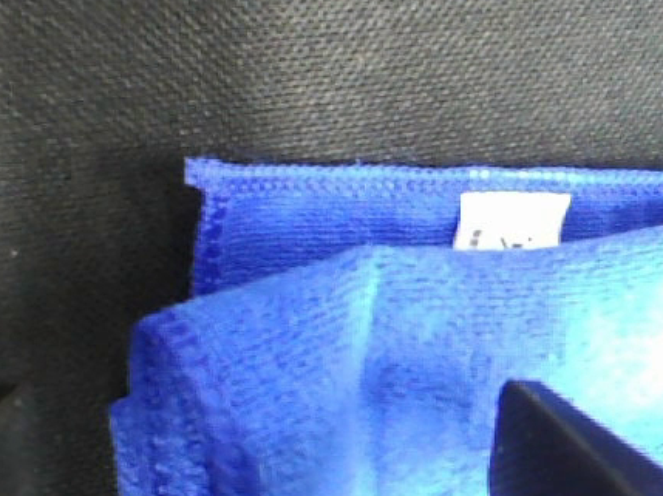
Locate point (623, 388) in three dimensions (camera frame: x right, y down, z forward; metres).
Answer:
(0.057, 0.028, 0.157)

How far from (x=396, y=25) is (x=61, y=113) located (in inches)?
2.61

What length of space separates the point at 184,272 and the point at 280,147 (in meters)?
0.03

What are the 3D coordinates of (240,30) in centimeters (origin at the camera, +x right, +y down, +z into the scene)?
(-1.7, -4.0, 13.9)

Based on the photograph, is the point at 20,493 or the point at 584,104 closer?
the point at 20,493

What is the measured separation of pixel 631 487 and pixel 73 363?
93mm

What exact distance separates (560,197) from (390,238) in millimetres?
40

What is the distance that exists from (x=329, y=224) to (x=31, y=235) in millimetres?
55

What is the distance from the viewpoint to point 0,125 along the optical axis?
126 mm

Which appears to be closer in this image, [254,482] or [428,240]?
[254,482]

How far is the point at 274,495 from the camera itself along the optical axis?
0.382ft

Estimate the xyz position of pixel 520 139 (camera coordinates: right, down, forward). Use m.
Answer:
(0.039, -0.023, 0.164)

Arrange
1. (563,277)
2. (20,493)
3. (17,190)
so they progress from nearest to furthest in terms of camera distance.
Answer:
(20,493), (17,190), (563,277)

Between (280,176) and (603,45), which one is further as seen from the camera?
(603,45)

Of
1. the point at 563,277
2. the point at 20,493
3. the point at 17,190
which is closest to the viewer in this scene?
the point at 20,493

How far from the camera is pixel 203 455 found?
114 millimetres

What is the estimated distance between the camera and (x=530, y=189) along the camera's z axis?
0.16 meters

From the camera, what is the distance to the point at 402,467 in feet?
0.45

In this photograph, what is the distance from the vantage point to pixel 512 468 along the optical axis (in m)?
0.12

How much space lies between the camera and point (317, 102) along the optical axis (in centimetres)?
14.6

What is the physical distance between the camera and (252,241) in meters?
0.14

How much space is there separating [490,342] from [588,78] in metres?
0.06

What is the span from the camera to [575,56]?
0.544 ft
